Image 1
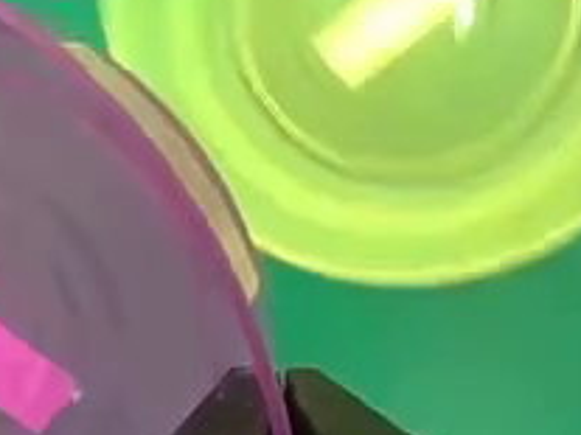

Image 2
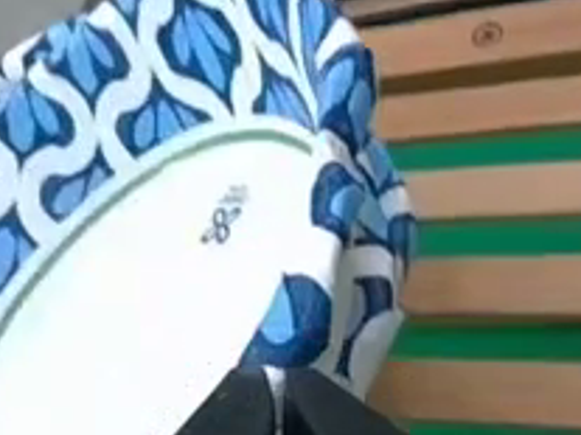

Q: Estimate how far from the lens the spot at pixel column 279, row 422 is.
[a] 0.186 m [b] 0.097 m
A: b
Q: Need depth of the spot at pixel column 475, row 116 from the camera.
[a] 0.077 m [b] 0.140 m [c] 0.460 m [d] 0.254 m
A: d
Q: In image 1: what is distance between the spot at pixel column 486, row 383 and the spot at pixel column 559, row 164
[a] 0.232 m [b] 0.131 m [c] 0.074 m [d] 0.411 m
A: c
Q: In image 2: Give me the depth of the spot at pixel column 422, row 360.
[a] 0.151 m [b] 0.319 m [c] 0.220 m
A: c
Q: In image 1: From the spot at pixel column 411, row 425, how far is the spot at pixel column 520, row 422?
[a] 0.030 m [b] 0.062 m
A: a
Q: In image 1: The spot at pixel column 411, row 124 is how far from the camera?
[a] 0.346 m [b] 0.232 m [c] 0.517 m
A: b
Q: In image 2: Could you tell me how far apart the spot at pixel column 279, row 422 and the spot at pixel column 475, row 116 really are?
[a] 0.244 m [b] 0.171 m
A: b
